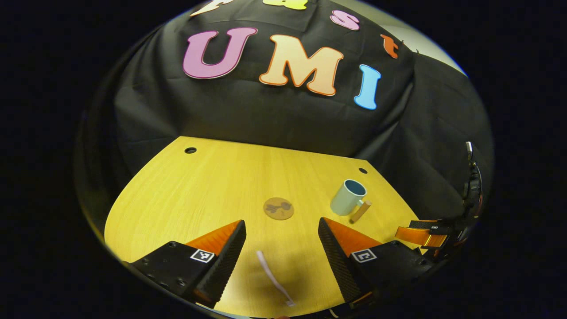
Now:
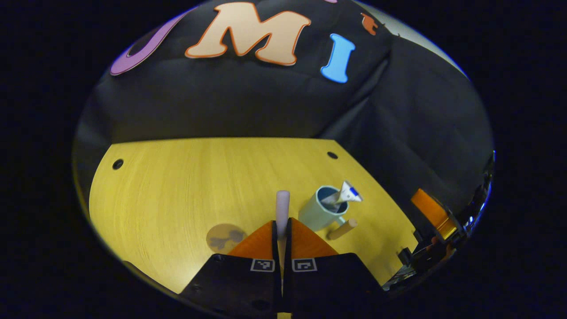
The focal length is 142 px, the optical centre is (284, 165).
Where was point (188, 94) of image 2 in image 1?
[258, 112]
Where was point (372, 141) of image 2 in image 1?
[398, 161]
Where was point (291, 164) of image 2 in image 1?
[329, 171]
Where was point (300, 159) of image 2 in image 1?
[336, 169]
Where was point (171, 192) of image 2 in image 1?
[240, 174]
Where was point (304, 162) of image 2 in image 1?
[339, 172]
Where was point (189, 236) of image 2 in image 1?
[250, 201]
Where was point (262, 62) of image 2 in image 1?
[311, 92]
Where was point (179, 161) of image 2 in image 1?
[247, 157]
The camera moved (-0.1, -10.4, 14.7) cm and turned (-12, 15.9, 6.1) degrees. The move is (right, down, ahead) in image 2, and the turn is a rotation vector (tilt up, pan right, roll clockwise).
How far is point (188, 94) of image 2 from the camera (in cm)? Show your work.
In image 1: (258, 112)
Lens distortion: too large to triangulate
Depth by eye ≈ 29.9 cm
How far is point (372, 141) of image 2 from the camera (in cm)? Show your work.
In image 1: (398, 161)
Lens distortion: too large to triangulate
Depth by eye ≈ 68.6 cm
